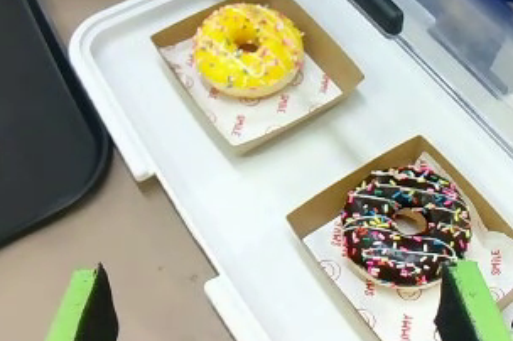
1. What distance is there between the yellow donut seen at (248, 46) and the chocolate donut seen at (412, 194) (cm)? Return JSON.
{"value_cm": 19.4}
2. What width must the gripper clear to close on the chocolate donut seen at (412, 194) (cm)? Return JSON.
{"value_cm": 9.0}
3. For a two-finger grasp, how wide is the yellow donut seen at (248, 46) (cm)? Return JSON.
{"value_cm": 9.2}
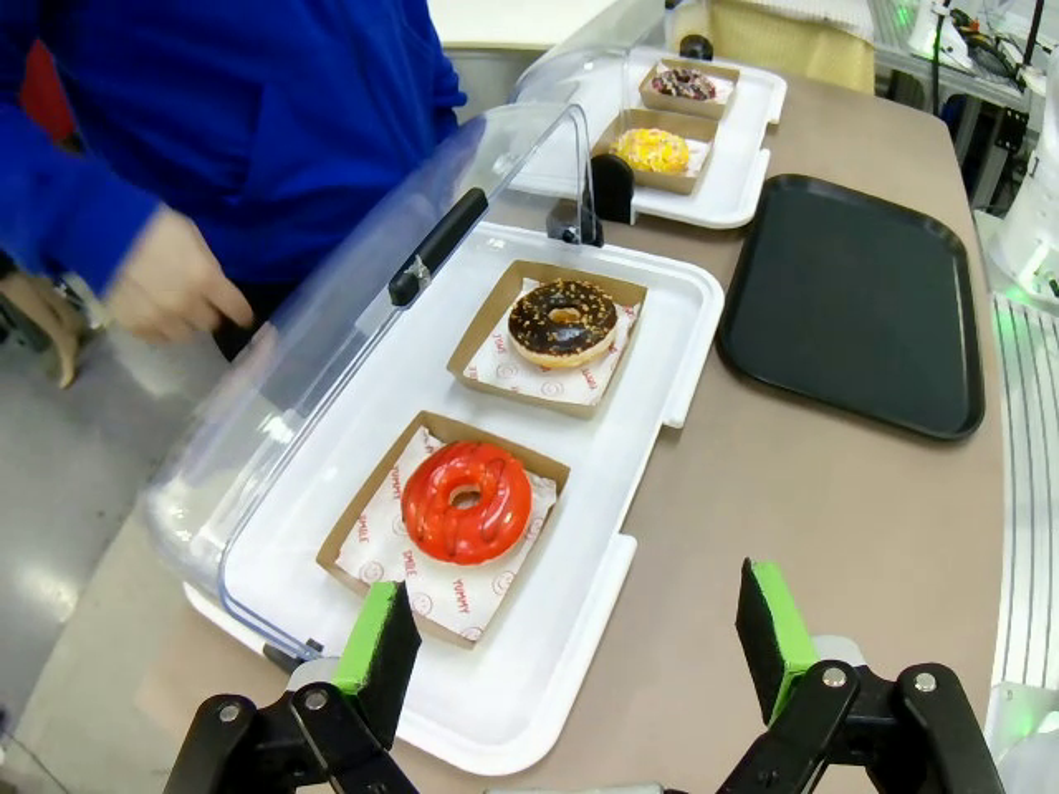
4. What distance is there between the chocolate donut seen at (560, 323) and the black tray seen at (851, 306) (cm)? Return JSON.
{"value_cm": 29.5}
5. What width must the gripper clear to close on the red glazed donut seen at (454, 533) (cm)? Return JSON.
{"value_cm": 8.9}
